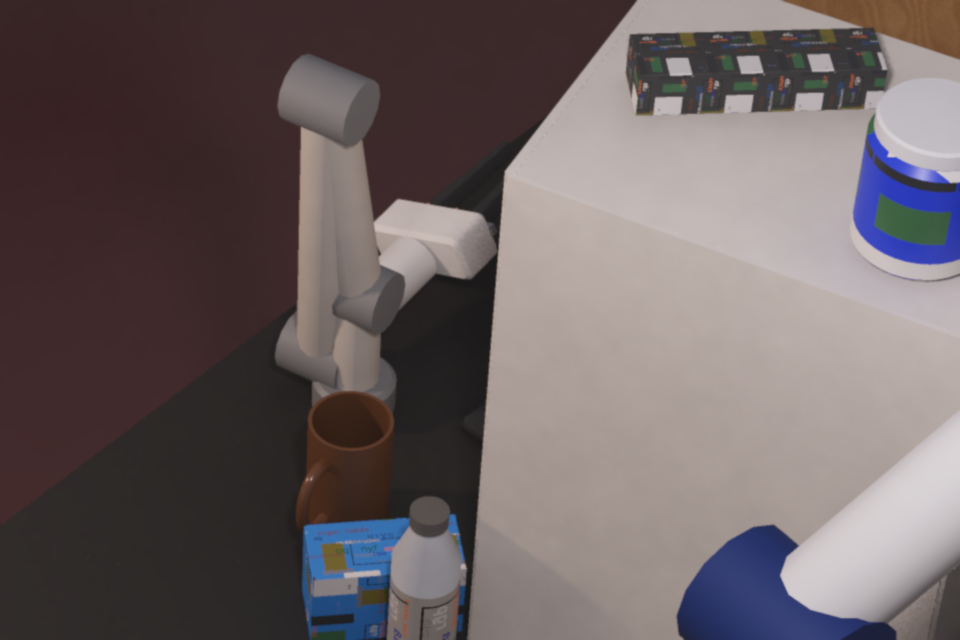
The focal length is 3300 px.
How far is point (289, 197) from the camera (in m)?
4.05
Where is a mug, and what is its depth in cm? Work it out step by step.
Position in the image: (347, 461)
Edge pixels: (342, 522), (349, 391)
Apparent size = sqrt((349 - 342)^2 + (522 - 391)^2) = 131 px
Actual size ≈ 10.5 cm
Depth = focal length * actual size / apparent size = 3300 * 10.5 / 131 = 264.5 cm
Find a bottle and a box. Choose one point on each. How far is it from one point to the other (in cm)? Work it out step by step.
Bottle: at (425, 576), depth ≈ 247.8 cm
Box: at (755, 71), depth ≈ 229.2 cm
Offset in the image plane ≈ 43.3 cm
Depth offset = 247.8 - 229.2 = 18.6 cm
Total distance = sqrt(offset in the image plane^2 + depth offset^2) = sqrt(43.3^2 + 18.6^2) = 47.1 cm
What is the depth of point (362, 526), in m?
2.58
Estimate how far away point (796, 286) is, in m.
2.19
